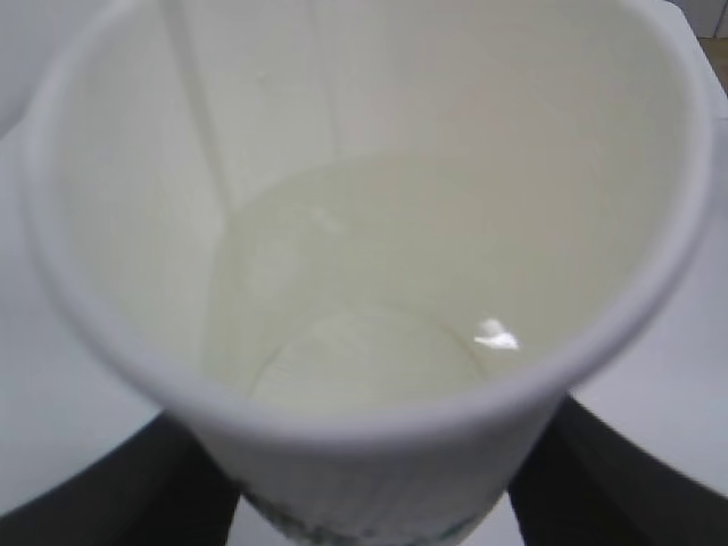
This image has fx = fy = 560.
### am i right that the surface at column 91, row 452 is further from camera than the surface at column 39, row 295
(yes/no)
No.

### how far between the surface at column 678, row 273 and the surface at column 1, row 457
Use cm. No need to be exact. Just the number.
37

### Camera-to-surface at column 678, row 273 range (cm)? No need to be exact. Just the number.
32

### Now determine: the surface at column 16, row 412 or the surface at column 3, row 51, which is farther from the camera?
surface at column 3, row 51

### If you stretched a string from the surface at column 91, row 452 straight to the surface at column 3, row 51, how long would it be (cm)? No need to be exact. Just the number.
43

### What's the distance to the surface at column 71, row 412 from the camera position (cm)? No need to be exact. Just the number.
29

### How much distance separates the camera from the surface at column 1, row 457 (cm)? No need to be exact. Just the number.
27

